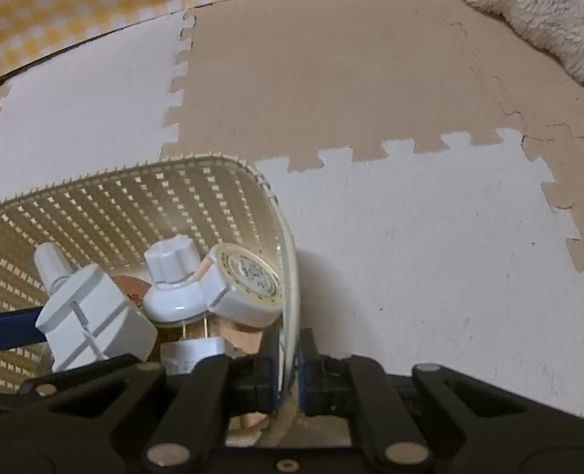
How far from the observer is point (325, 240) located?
256mm

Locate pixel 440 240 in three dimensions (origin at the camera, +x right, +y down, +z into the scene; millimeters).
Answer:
(93, 2, 244)

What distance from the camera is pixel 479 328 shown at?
8.42 inches

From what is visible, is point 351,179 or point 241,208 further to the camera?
point 351,179

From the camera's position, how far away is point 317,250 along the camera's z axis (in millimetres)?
254

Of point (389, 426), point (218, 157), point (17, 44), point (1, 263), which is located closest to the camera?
point (389, 426)

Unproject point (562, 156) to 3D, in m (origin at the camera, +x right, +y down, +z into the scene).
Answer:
(0.211, -0.063, 0.261)

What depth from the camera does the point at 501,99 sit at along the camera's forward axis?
29.6 cm

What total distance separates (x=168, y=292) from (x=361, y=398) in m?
0.152

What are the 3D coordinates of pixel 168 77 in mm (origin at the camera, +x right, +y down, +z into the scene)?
(-123, -159, 370)

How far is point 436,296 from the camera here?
0.747 ft

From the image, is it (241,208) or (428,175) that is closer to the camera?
(241,208)

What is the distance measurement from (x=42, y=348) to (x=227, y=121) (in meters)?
0.223

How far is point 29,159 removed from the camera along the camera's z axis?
351 mm

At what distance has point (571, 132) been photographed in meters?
0.270

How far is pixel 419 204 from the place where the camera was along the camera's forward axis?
259 mm

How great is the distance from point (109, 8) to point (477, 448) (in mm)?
546

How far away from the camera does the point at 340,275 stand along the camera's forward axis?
243mm

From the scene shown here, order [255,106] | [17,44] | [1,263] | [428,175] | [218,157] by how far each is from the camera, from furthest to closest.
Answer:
[17,44] → [255,106] → [428,175] → [1,263] → [218,157]

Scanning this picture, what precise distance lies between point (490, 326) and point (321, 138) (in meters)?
0.178

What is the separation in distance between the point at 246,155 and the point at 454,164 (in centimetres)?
15.3

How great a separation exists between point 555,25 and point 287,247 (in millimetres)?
339
